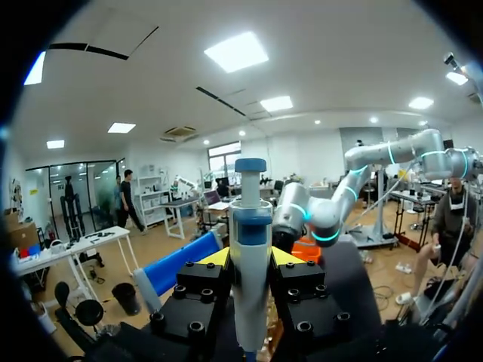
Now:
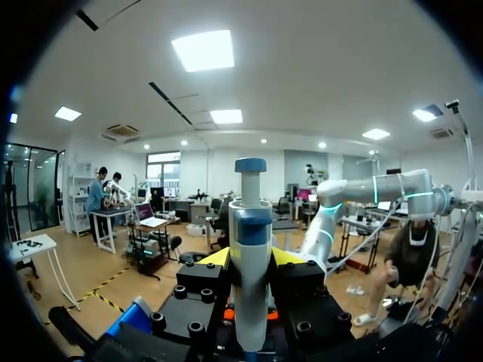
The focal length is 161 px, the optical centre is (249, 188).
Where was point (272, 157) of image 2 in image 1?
[329, 136]
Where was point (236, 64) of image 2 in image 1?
[269, 58]
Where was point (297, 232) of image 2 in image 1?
[358, 211]
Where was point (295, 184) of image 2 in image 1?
hidden
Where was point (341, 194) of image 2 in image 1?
[363, 159]
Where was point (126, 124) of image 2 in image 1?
[183, 125]
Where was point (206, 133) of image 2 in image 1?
[261, 122]
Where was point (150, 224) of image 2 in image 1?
[218, 207]
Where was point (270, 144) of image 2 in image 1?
[324, 124]
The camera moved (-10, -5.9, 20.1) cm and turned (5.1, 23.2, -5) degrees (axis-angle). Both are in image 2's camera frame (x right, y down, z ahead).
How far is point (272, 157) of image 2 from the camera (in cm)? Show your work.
Match in image 1: (329, 136)
Lens distortion: too large to triangulate
Estimated depth ≈ 544.5 cm
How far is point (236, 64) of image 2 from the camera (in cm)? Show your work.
Match in image 1: (269, 58)
Lens distortion: too large to triangulate
Estimated depth ≈ 145.5 cm
